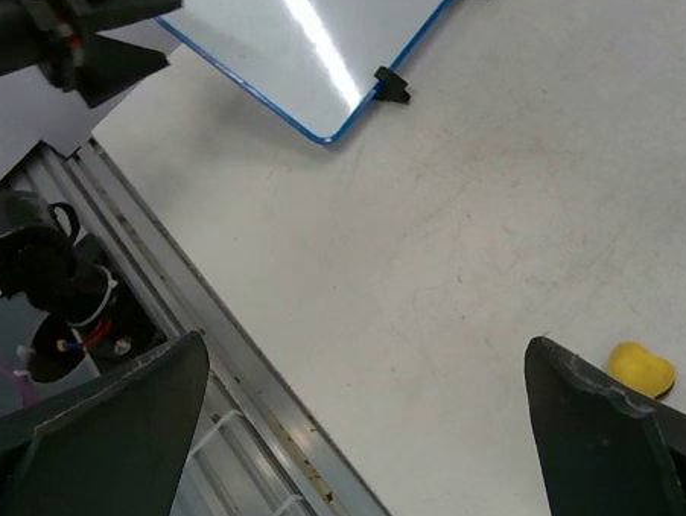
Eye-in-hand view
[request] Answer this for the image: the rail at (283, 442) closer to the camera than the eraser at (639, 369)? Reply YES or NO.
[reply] NO
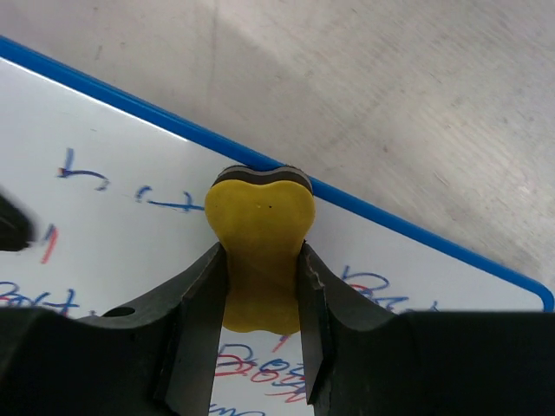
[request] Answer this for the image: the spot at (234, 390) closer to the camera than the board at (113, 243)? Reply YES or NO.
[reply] NO
